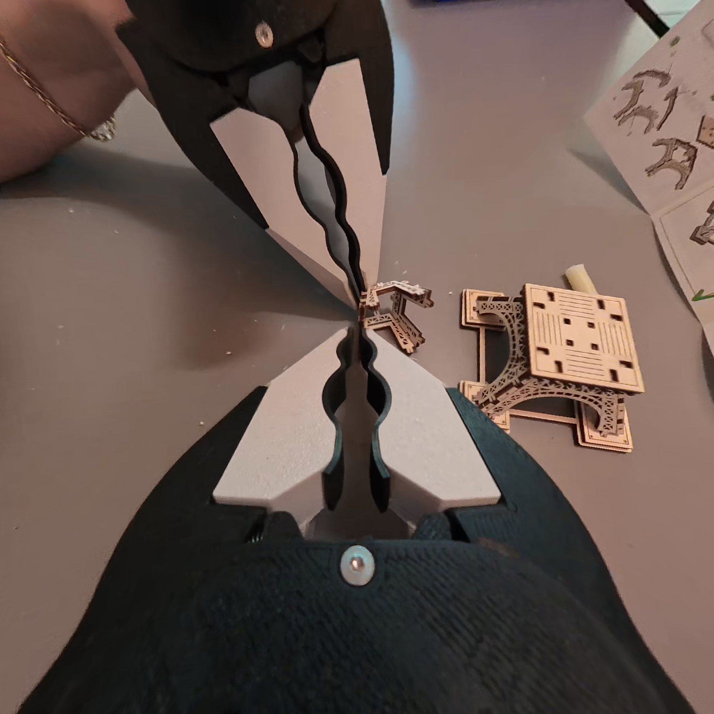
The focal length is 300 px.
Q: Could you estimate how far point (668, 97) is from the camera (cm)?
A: 18.6 cm
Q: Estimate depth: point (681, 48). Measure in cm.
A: 17.6 cm
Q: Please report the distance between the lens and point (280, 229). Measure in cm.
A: 13.7 cm
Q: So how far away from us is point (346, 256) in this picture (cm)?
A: 19.7 cm
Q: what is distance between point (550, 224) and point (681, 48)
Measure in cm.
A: 11.1 cm
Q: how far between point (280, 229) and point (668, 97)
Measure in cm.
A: 25.5 cm
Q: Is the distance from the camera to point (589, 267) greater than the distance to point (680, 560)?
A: Yes
